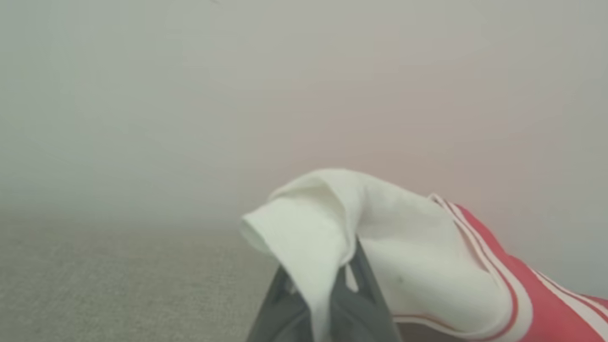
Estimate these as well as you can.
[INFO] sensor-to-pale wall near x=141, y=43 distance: 0.442 m
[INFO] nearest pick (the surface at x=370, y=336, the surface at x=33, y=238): the surface at x=370, y=336
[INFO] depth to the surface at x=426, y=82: 0.452 m
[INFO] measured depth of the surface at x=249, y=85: 0.456 m
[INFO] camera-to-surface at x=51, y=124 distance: 0.476 m
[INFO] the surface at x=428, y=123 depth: 0.468 m
